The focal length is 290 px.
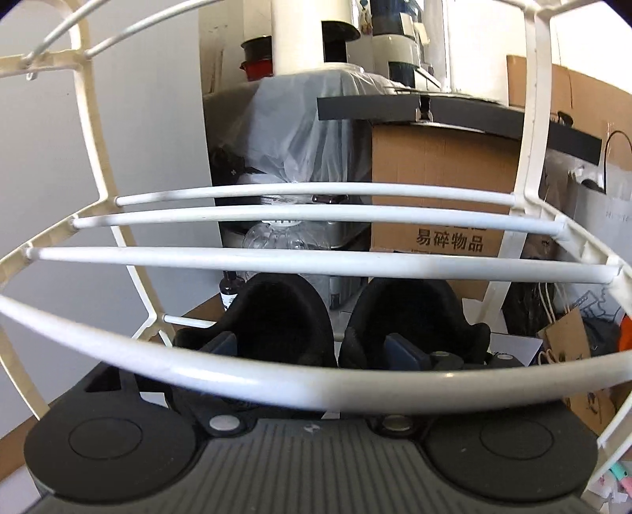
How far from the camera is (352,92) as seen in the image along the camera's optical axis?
46.2 centimetres

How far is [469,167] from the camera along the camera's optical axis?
0.40 m

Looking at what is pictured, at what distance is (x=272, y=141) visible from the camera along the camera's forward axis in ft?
1.80

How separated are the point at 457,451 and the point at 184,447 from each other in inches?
2.32

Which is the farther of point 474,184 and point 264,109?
point 264,109

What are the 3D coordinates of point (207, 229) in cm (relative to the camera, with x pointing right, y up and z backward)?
(-20.9, 7.7, -54.5)

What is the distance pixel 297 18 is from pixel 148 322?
0.65m

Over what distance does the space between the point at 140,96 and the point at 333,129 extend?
0.34 m

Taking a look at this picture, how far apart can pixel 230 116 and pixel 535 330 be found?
2.432 feet

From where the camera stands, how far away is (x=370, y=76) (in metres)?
0.51

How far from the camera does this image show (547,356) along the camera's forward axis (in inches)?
13.13

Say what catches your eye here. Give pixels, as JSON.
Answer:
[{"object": "white tubular shoe rack", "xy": [316, 259]}]

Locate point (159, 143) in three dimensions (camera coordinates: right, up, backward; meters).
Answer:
(-0.259, 0.209, -0.408)

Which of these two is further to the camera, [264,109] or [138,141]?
[264,109]

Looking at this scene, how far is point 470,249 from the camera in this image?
1.532 feet

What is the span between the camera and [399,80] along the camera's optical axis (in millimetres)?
898

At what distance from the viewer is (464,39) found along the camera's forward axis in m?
1.41

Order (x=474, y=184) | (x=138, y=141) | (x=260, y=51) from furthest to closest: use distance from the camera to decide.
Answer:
(x=260, y=51), (x=474, y=184), (x=138, y=141)
